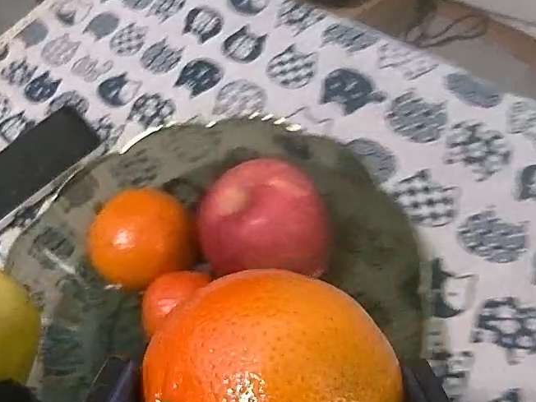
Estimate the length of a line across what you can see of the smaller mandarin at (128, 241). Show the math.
Actual span ≈ 6.3 cm
Edges: (90, 259), (189, 215)
Span in the image = √((189 − 90)² + (259 − 215)²) = 108 px
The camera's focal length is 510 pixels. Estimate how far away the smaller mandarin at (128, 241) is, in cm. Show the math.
Depth = focal length × actual span ÷ span in the image = 510 × 6.3 ÷ 108 = 29.8 cm
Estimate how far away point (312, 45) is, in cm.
36.7
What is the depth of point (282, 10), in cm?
38.6
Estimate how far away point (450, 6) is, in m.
0.863
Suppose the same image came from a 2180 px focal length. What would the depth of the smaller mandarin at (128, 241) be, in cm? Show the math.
Depth = focal length × actual span ÷ span in the image = 2180 × 6.3 ÷ 108 = 127.2 cm
